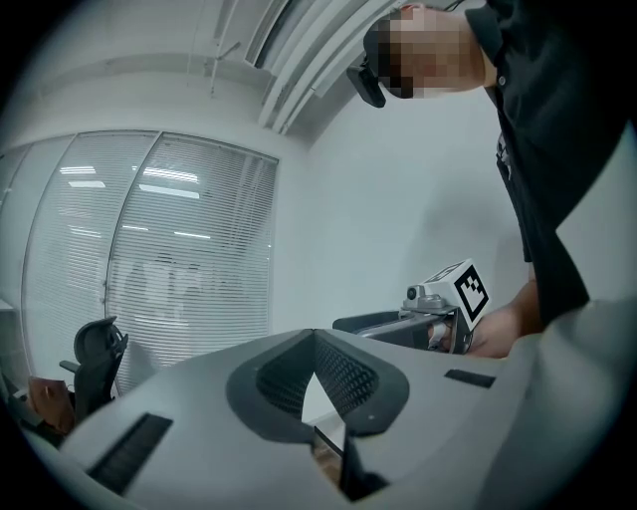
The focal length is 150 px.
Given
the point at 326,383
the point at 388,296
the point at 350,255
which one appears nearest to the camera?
the point at 326,383

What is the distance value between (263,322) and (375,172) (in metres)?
1.168

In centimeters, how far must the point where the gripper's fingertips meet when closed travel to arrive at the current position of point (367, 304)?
60.1

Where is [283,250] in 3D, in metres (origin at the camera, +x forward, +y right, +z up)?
(1.113, -0.263, 0.037)

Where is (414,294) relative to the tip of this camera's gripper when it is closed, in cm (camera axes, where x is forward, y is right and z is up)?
(6.9, 12.2, 0.1)

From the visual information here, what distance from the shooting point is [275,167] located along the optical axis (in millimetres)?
1250

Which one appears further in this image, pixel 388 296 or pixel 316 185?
pixel 316 185

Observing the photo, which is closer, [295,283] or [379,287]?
[379,287]

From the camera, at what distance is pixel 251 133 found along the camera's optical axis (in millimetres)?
1143

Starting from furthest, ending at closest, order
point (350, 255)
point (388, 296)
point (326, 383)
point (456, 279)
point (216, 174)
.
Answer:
point (216, 174), point (350, 255), point (388, 296), point (456, 279), point (326, 383)

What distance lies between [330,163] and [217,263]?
108.7 cm

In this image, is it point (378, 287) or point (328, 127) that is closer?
point (378, 287)

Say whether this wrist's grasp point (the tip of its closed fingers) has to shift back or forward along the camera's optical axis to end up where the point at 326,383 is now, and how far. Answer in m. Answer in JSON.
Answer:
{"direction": "back", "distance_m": 0.029}

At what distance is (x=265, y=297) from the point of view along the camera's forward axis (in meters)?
1.018

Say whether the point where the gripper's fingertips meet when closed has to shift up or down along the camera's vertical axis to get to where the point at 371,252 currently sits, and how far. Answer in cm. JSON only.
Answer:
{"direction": "up", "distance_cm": 6.7}

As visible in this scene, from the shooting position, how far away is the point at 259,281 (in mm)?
1018

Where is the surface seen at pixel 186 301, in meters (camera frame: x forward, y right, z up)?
(0.730, -0.810, -0.283)

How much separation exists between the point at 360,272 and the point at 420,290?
1.769 ft

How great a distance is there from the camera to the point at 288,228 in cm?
116.6

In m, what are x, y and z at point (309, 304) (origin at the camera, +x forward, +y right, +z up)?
(1.021, -0.064, -0.343)

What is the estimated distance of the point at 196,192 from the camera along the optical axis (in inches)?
33.93

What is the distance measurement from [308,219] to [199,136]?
1.220m

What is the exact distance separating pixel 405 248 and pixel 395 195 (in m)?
0.247

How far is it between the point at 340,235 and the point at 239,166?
1.033 meters

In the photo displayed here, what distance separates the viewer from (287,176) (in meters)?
1.260

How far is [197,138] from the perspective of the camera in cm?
87.7

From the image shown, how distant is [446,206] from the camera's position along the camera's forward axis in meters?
0.431
